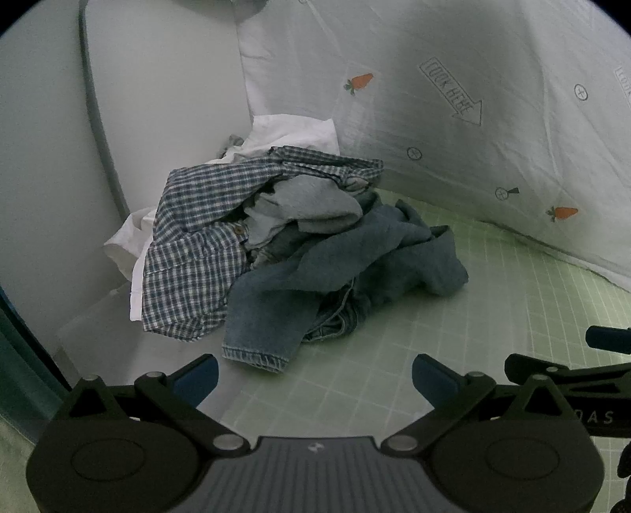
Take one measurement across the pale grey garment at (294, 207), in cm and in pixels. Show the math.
Real size ≈ 14.5 cm
Edge pixels: (246, 217), (353, 197)
Size in the image = √((353 − 246)² + (217 − 197)²) = 109 px
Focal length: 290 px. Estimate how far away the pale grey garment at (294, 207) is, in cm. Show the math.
Distance from the camera = focal length × real size / size in the image = 290 × 14.5 / 109 = 38.6 cm
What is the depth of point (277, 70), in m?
0.57
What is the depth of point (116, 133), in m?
0.39
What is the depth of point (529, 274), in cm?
46.2
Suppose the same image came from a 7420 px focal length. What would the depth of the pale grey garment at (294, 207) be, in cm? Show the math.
Distance from the camera = focal length × real size / size in the image = 7420 × 14.5 / 109 = 987.1 cm
